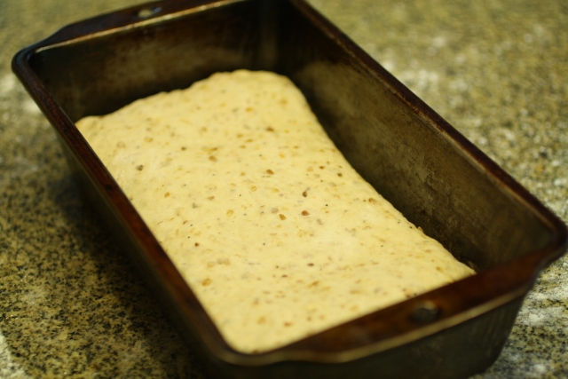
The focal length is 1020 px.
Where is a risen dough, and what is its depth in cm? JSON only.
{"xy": [264, 209], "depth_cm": 46.5}
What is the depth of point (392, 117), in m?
0.479
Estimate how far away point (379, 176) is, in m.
0.505
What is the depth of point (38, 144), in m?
0.584
